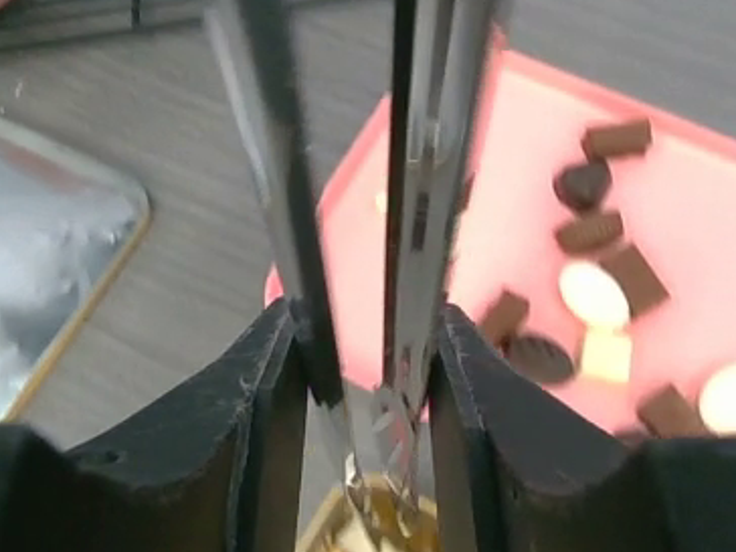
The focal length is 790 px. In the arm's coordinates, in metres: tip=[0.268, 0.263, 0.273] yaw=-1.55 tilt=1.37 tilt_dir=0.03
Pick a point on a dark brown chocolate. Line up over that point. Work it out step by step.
Dark brown chocolate: pixel (597, 229)
Where the gripper would land: (411, 508)
Gap right in the image ≈ 0.098 m
Gap up in the image ≈ 0.143 m
Image right, in the arm's axes = (cos(yaw), sin(yaw)) = (cos(-1.55), sin(-1.55)) = (0.021, -1.000)
Image up, in the arm's axes = (-sin(yaw), cos(yaw)) = (1.000, 0.021)
Move = gap right · image right + gap up · image up = 0.098 · (0.021, -1.000) + 0.143 · (1.000, 0.021) = (0.145, -0.095) m
Target = tip + move = (0.268, 0.263) + (0.145, -0.095) = (0.413, 0.168) m
Distance to move = √(0.145² + (-0.095)²) = 0.173 m
Lined up to begin with (within 0.02 m)? 0.173 ≥ 0.02, so no
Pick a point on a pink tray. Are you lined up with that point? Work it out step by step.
Pink tray: pixel (700, 203)
Where the gripper would land: (411, 508)
Gap right in the image ≈ 0.161 m
Gap up in the image ≈ 0.167 m
Image right, in the arm's axes = (cos(yaw), sin(yaw)) = (cos(-1.55), sin(-1.55)) = (0.021, -1.000)
Image up, in the arm's axes = (-sin(yaw), cos(yaw)) = (1.000, 0.021)
Move = gap right · image right + gap up · image up = 0.161 · (0.021, -1.000) + 0.167 · (1.000, 0.021) = (0.170, -0.157) m
Target = tip + move = (0.268, 0.263) + (0.170, -0.157) = (0.438, 0.106) m
Distance to move = √(0.170² + (-0.157)²) = 0.231 m
Lined up (within 0.02 m)? 0.231 ≥ 0.02, so no
